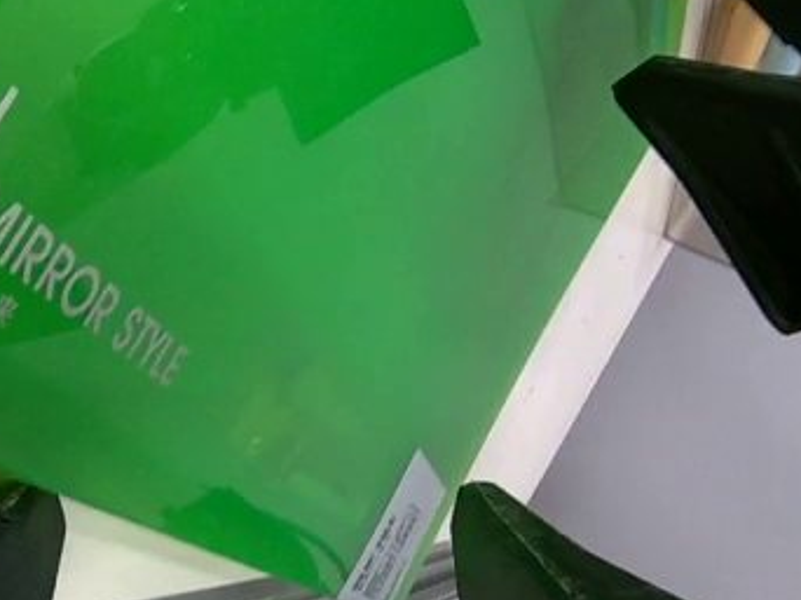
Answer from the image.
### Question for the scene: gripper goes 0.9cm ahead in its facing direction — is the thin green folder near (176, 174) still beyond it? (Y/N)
Y.

